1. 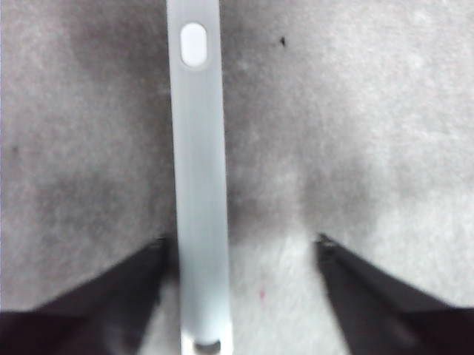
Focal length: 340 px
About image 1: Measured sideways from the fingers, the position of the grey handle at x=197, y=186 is 0.016 m to the left.
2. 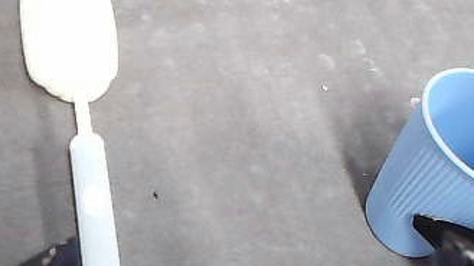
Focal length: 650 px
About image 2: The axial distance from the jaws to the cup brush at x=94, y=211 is 0.194 m.
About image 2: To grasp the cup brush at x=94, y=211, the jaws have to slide left.
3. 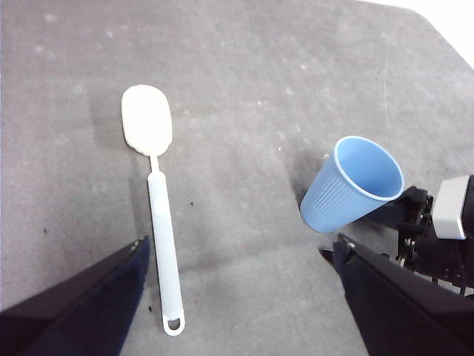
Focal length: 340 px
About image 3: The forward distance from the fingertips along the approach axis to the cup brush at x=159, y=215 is 0.198 m.
